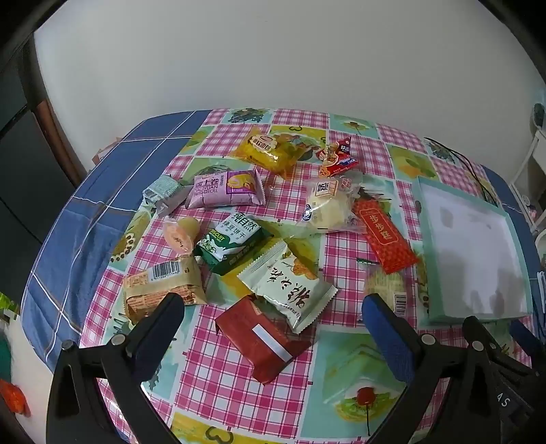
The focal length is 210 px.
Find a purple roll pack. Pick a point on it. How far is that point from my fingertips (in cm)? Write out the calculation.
Where the fingertips would meet: pixel (271, 289), depth ~ 13.1 cm
Purple roll pack: pixel (225, 190), depth ~ 26.2 cm
Ahead = object depth - fingertip depth = 26.2 - 13.1 = 13.1 cm
Right of the fingertips ~ -5.9 cm
Down from the fingertips ~ -9.2 cm
Straight-line distance = sqrt(ahead**2 + right**2 + down**2) = sqrt(13.1**2 + (-5.9)**2 + (-9.2)**2) = 17.1 cm
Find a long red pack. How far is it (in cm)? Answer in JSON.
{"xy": [384, 236], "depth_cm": 23.2}
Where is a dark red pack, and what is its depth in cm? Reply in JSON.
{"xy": [263, 338], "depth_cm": 16.7}
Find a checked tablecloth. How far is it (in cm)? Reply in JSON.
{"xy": [218, 386], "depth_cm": 16.0}
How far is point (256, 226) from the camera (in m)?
0.239
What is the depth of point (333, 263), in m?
0.238
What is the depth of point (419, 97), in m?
0.339
